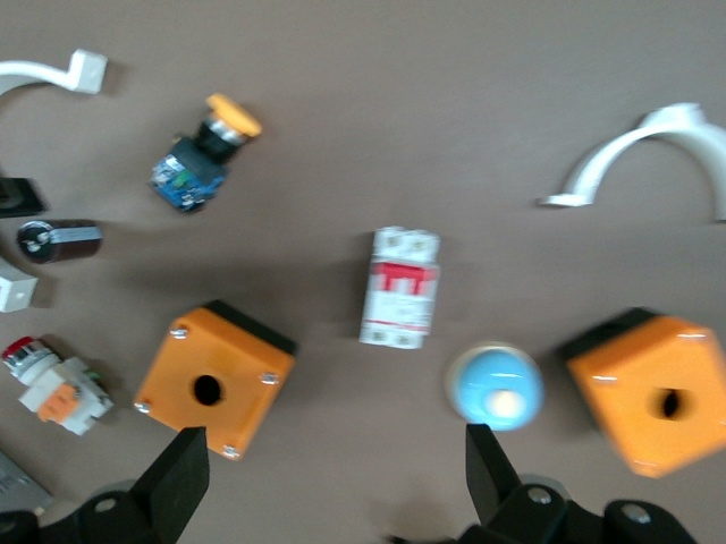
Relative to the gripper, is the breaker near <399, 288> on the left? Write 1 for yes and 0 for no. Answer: 0
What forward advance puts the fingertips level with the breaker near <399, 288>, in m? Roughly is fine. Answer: The breaker near <399, 288>: 0.10 metres.
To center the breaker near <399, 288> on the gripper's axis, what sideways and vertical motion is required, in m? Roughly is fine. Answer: You'd move 0.03 metres to the right and 0.04 metres up.
